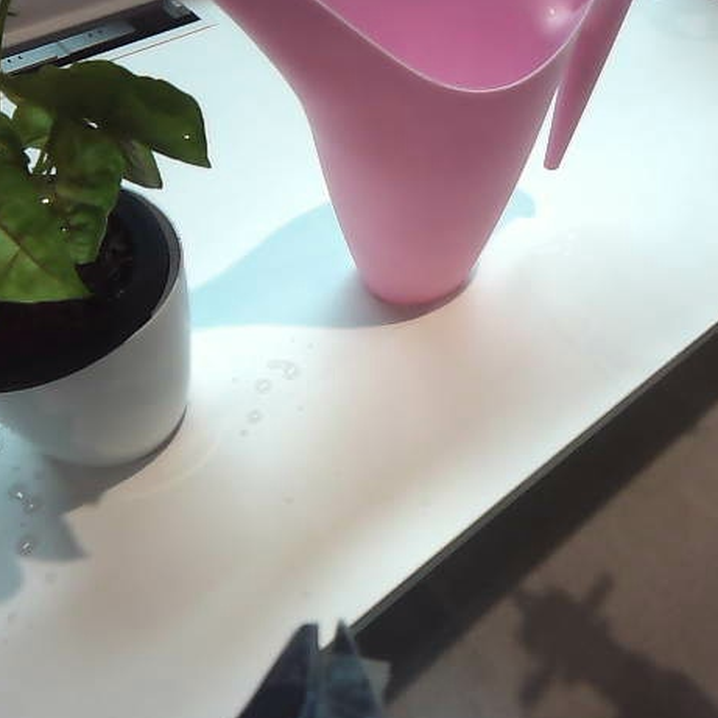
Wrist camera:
[INFO] the watering can L/R: right
[INFO] axial distance tip to the watering can: 27.4 cm
[INFO] tool-frame up/down offset to the watering can: up 3.5 cm
